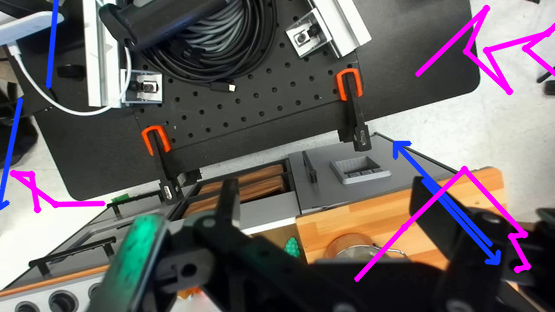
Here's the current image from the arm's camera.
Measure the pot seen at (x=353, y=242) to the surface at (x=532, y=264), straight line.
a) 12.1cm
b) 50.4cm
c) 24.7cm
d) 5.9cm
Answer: b)
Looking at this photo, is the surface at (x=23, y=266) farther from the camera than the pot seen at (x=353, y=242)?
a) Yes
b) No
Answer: a)
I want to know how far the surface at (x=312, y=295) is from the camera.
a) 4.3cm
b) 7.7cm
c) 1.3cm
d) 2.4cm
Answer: b)
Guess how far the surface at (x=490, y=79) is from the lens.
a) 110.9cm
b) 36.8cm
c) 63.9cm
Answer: a)
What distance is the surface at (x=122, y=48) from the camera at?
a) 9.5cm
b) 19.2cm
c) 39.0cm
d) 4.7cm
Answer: c)
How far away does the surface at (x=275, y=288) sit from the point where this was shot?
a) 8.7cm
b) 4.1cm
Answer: a)
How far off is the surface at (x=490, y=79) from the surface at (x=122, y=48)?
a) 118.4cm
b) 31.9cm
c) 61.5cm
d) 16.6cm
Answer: a)
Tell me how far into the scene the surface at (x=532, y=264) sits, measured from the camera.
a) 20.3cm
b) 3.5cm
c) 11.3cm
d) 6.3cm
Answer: c)
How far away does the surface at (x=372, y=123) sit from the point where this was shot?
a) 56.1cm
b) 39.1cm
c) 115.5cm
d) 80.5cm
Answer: c)
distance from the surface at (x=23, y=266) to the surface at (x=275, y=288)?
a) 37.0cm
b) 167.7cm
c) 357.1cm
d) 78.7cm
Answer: b)
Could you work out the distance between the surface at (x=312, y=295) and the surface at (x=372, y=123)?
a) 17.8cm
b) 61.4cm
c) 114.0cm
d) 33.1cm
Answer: c)
